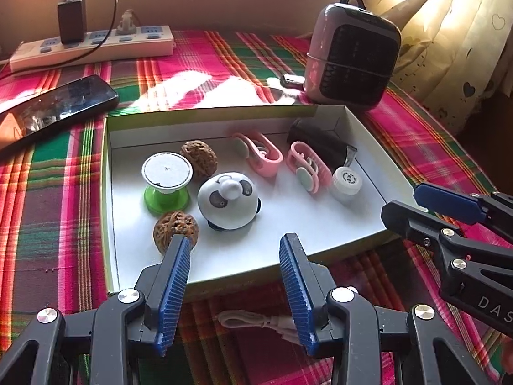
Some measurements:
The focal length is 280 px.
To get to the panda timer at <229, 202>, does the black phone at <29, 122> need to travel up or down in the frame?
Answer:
down
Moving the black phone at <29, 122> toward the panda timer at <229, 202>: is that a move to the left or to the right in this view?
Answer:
right
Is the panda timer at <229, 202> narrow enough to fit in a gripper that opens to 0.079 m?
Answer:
yes
